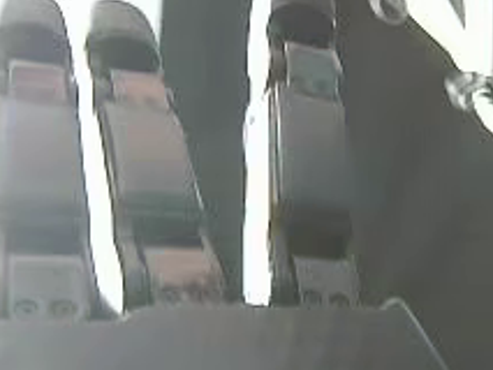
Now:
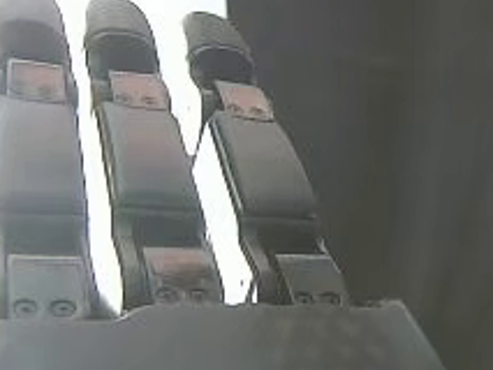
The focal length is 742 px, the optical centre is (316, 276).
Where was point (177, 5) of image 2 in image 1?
out of view
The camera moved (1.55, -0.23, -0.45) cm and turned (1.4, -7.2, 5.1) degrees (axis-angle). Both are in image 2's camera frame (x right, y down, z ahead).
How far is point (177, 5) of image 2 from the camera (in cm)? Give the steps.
Same point in image 1: out of view, so can't triangulate
Depth by eye ≈ 66.3 cm
